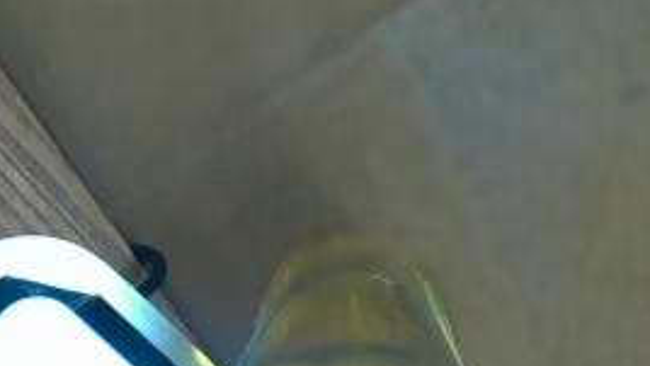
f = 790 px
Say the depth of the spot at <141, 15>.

25.7 cm

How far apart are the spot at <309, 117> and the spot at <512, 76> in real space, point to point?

6.6 cm

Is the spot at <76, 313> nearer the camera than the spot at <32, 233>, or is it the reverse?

the spot at <76, 313>

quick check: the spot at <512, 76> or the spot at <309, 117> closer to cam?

the spot at <512, 76>

